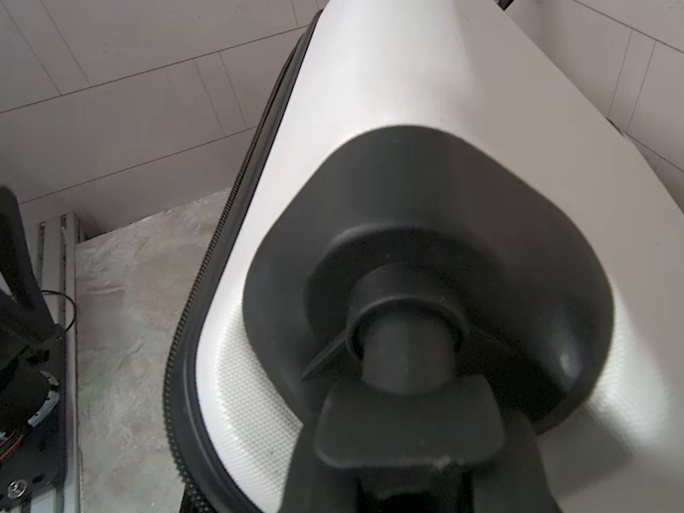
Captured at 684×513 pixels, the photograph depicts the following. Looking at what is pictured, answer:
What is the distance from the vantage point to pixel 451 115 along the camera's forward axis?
104mm

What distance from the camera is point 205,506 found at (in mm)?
109

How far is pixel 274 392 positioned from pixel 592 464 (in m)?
0.074

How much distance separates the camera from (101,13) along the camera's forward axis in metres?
0.647

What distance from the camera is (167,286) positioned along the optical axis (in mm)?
670

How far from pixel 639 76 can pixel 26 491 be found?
0.809 m

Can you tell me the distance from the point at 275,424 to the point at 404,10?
125mm

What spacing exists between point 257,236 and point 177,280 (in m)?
0.590

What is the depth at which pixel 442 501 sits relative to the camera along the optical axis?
60 mm

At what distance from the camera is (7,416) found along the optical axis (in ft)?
1.748

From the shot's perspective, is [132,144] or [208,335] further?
[132,144]

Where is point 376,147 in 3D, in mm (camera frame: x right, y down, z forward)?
(7, -20, 89)

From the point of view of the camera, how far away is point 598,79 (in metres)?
0.591

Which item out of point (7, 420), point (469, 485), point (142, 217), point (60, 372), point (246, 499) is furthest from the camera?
point (142, 217)

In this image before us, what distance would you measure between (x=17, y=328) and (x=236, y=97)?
565 mm

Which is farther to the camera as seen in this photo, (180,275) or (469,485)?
(180,275)

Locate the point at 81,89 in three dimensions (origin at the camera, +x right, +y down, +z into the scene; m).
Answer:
(-0.348, -0.217, 0.697)

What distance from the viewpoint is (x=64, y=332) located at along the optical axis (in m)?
0.645

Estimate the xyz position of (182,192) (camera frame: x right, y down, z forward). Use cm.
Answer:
(-26.1, -10.3, 83.5)

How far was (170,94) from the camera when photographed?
0.732 meters

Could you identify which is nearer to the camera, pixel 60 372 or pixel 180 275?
pixel 60 372

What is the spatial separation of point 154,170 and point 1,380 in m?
0.373

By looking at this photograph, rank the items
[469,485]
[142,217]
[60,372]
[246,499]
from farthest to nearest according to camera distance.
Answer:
[142,217] > [60,372] > [246,499] > [469,485]
